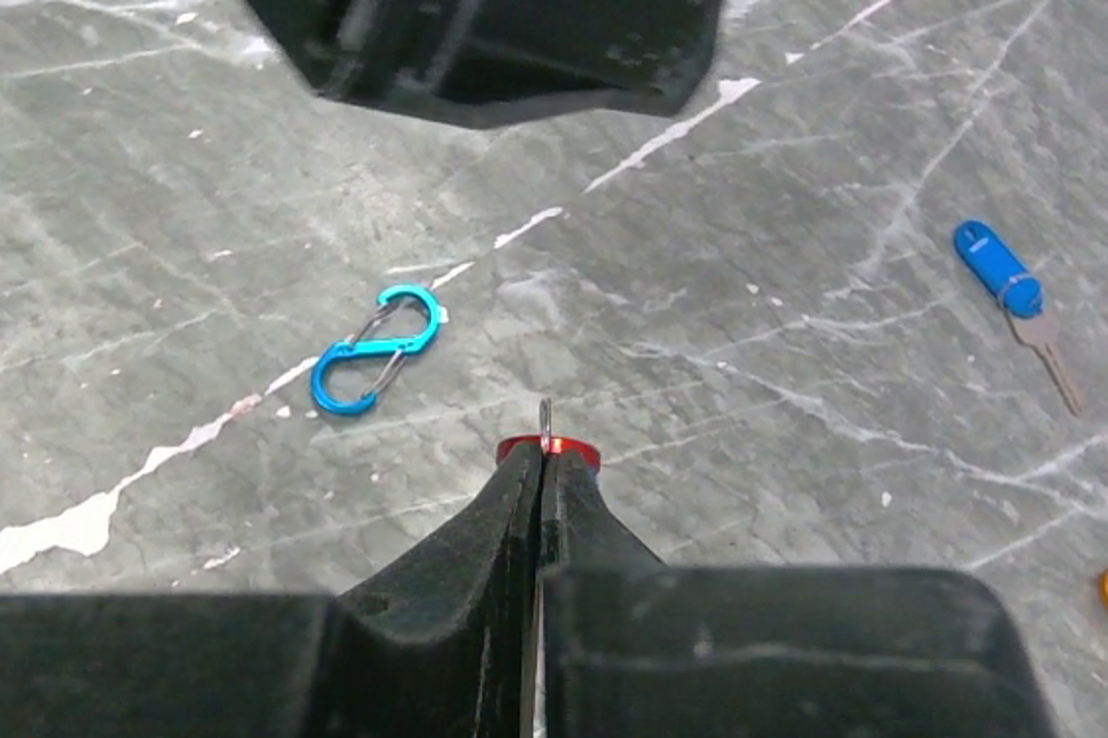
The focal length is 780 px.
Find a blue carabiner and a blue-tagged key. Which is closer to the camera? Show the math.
Blue carabiner: at (355, 349), depth: about 25.4 cm
Blue-tagged key: at (1020, 294), depth: about 32.1 cm
Compare the depths: 25.4 < 32.1
Answer: blue carabiner
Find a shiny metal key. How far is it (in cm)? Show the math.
Pixel: (1038, 333)
Edges: (1030, 317), (1078, 414)
Span in pixels = sqrt((1078 - 1030)^2 + (414 - 317)^2) = 108 px
Actual span: about 4.5 cm
Distance = focal length * actual span / span in pixels = 780 * 4.5 / 108 = 32.5 cm
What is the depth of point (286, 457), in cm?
24.4
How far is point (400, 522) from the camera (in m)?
0.25
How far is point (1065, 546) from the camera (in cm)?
29.9
